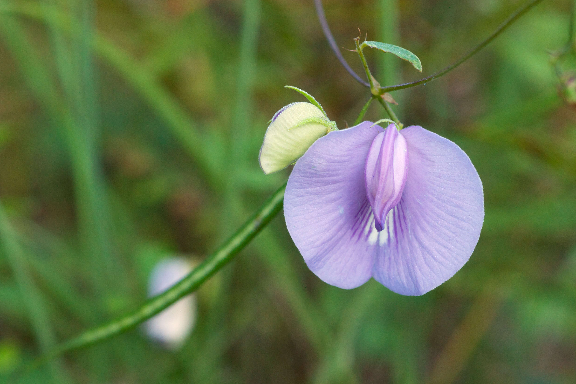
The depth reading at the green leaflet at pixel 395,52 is 132 mm.
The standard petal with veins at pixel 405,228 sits 143 mm from the camera.
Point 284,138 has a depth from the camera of 133 mm.
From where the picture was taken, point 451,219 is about 136 mm away.
